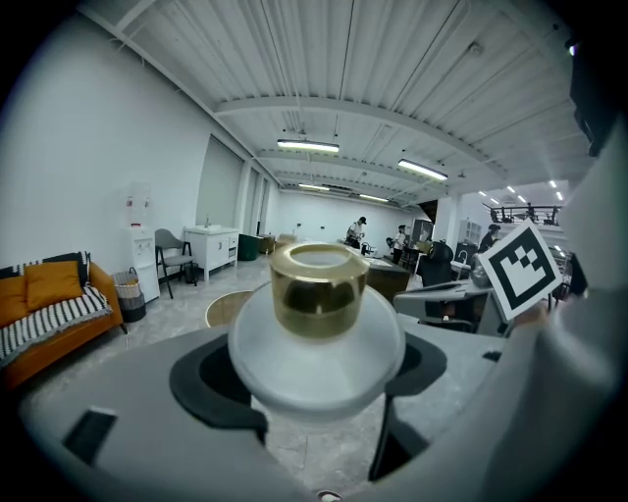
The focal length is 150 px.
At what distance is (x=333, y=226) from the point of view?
224.81 inches

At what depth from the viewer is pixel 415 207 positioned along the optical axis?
5.43 m

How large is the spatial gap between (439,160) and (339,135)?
2.26m

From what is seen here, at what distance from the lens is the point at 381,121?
1.59 m

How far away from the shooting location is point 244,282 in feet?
7.64

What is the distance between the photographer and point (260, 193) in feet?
15.57

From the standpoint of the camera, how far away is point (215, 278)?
2228 millimetres

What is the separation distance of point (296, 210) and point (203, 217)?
3.62 metres

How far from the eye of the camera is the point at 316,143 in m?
2.43

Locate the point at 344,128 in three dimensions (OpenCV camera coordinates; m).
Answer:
(0.570, -2.224, 2.261)

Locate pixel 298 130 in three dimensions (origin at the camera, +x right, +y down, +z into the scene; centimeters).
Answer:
(-24.4, -193.0, 202.8)

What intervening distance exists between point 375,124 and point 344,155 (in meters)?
1.45

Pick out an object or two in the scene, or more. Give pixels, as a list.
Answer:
- frosted white round container [316,375]
- gold cap [315,289]

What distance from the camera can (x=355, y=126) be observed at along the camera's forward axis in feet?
7.04

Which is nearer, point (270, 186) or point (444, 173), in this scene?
point (444, 173)

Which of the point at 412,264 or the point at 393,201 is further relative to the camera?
the point at 393,201

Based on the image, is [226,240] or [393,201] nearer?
[226,240]

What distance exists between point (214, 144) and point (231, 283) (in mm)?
2766
